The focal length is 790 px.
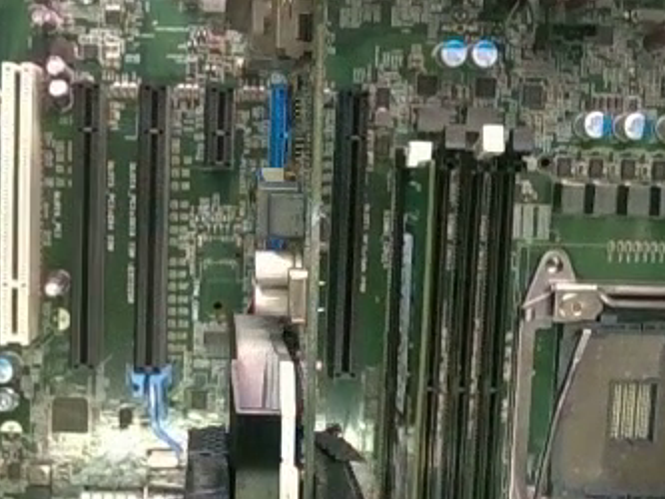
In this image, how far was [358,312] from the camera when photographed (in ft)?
0.841

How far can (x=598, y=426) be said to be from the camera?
0.271m

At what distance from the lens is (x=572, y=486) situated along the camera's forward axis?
10.69 inches

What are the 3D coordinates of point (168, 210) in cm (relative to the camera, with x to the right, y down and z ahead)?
(-5.2, -1.2, 24.6)

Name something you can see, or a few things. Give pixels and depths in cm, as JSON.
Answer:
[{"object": "motherboard", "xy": [134, 20], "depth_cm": 23.8}]

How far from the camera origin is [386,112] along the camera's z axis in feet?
0.821

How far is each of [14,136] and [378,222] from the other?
4.56 inches

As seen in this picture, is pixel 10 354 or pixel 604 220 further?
pixel 604 220

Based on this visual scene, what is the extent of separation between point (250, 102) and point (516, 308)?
4.23 inches

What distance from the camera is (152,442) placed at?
0.253 metres

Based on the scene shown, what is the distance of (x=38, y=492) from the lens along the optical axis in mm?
251

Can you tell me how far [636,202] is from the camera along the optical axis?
0.259m

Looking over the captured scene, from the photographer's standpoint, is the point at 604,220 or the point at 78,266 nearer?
the point at 78,266

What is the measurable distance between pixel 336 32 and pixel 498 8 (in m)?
0.050

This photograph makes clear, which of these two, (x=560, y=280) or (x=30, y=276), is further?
(x=560, y=280)

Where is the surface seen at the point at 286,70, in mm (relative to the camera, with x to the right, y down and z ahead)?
(-15, -56, 244)

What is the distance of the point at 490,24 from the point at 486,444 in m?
0.135

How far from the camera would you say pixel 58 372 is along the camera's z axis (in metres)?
0.247
